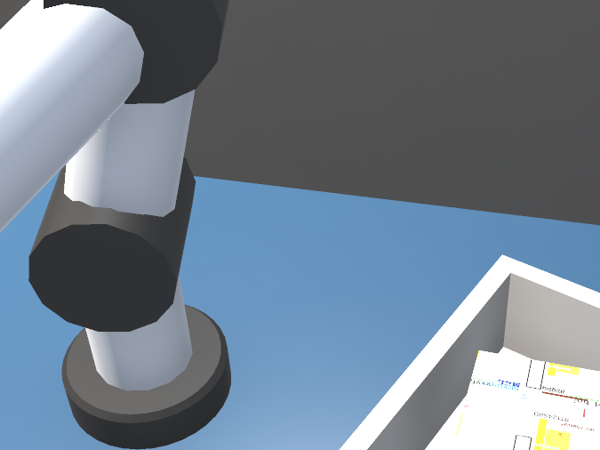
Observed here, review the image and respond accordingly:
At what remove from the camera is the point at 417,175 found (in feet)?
3.34

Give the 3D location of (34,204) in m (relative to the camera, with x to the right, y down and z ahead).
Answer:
(-0.232, -0.018, 0.918)

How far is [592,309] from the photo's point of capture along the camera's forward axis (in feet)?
2.23

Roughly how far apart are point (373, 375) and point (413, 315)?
0.07m

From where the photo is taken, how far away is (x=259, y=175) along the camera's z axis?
1069 millimetres

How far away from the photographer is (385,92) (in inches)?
38.04

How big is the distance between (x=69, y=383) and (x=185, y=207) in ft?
0.50

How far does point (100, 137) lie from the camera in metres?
0.57

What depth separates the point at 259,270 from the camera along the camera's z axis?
83.5 cm

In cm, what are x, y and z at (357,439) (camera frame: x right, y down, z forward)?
(3.3, 12.4, 60.5)

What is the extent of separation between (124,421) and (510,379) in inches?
9.81

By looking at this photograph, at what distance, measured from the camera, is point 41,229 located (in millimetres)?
615

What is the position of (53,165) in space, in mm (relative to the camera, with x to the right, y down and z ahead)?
(-118, -28, 506)

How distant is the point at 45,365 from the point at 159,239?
216 millimetres

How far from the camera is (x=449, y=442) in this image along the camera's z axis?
689mm

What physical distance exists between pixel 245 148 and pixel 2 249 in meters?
0.28

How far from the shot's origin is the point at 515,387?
0.61 m

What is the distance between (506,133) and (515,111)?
2.6 cm
